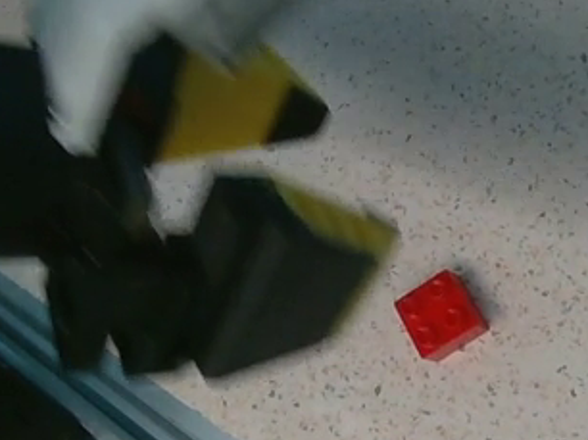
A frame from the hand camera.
Estimate depth: the lego @ (441, 314). [meters] Digits only.

0.343

Depth of the surface at (331, 283) from the viewer, in meters? Digits only.

0.199

What's the distance to the surface at (431, 310) from the camera position, in meters? Digits only.

0.346

Please tell me the depth of the surface at (554, 396) as seen from the camera. [meters] Digits only.

0.324

How far back from the lens is the surface at (364, 358), in meters? Digits only.

0.380

Find the distance between the surface at (567, 60) and the camera. [meters] Digits only.

0.360

The lego @ (441, 314) and the surface at (364, 358): distance, in meters? Digits only.

0.056

How far is the surface at (431, 310) located from the surface at (435, 371), in meters? Digits only.

0.034

